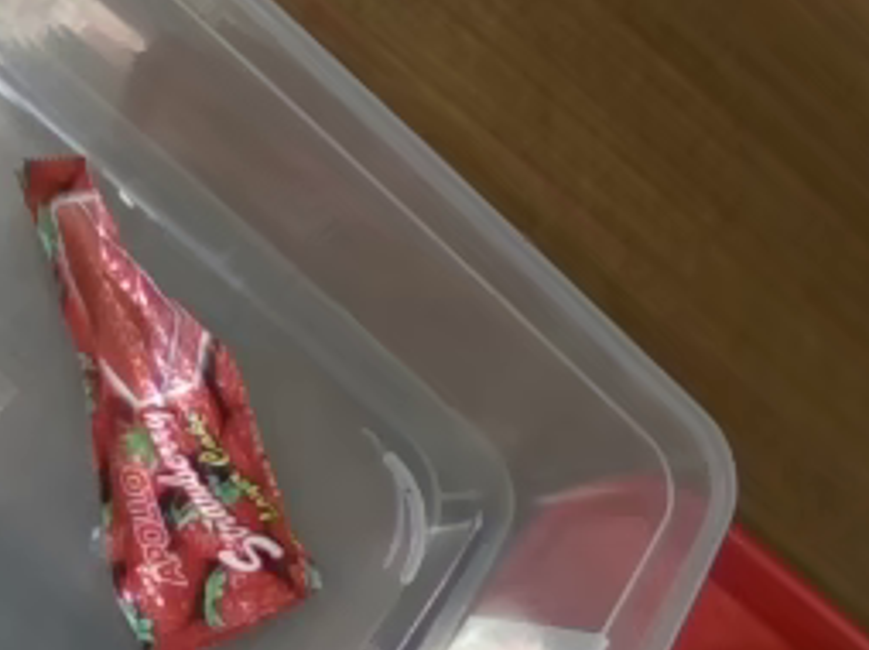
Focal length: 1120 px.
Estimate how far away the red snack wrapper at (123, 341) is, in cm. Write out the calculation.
Actual span ~ 13.5 cm
Edges: (55, 163), (236, 636)
Span in the image = sqrt((236 - 55)**2 + (636 - 163)**2) = 506 px
Distance = focal length * actual span / span in the image = 1120 * 13.5 / 506 = 29.9 cm
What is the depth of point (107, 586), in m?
0.298
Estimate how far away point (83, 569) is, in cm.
29.6
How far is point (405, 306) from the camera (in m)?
0.299
